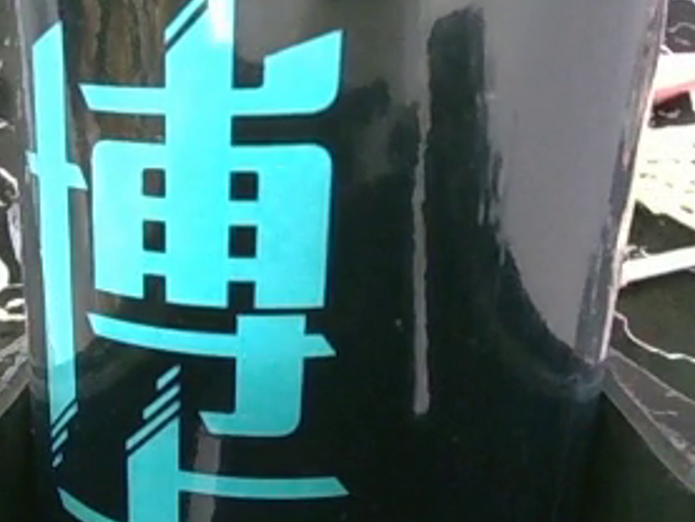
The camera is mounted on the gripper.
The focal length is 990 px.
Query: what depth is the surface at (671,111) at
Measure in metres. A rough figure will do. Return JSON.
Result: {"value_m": 0.40}
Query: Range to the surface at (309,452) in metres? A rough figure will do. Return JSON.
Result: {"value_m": 0.08}
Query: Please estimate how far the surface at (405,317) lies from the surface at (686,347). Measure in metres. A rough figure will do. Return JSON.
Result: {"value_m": 0.31}
